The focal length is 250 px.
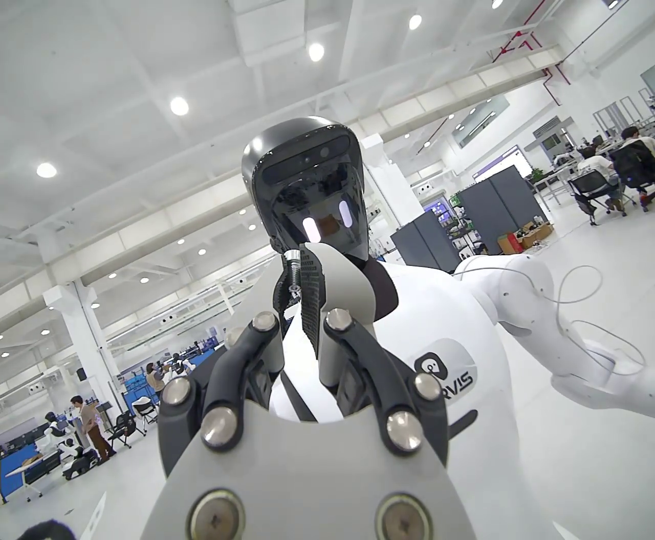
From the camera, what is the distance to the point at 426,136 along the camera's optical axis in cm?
641.5

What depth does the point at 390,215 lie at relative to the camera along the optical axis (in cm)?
515.6

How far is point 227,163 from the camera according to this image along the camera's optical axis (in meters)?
4.882

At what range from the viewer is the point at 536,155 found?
18.456 feet

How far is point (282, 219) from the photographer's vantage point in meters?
0.314

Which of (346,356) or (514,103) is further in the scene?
(514,103)

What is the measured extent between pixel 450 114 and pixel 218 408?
24.477 ft

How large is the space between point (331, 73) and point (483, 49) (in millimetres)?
3916

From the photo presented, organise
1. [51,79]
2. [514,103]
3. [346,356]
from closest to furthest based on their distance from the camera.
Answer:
1. [346,356]
2. [51,79]
3. [514,103]

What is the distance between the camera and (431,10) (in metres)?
3.690

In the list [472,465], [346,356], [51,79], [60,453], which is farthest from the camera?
[60,453]

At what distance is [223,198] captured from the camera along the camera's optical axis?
4.920 metres

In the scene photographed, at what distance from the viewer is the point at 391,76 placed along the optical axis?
4.694 meters

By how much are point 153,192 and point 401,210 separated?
490.7 cm

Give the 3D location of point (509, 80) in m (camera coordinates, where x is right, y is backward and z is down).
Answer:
(4.894, -5.439, -4.483)

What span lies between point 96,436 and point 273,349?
617.7 cm

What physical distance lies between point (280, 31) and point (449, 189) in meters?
5.401

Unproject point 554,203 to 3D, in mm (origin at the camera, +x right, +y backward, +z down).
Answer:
(5033, -4639, -1232)

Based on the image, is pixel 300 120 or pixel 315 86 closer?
pixel 300 120

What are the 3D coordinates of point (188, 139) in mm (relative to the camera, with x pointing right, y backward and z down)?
(-2087, -4098, -2086)

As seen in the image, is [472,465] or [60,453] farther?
[60,453]

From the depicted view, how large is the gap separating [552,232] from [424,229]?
2.321m

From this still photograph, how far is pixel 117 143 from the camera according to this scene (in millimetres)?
3591
